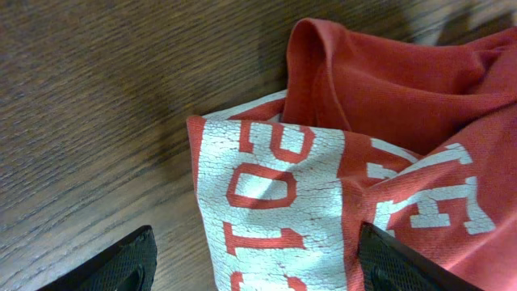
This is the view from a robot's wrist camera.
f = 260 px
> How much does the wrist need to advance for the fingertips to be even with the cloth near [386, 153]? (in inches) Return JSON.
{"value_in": 1.0}
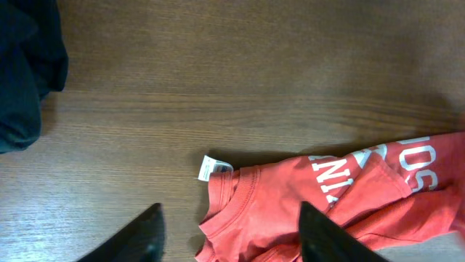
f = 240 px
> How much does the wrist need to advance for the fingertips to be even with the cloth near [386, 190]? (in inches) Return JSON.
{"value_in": 6.2}
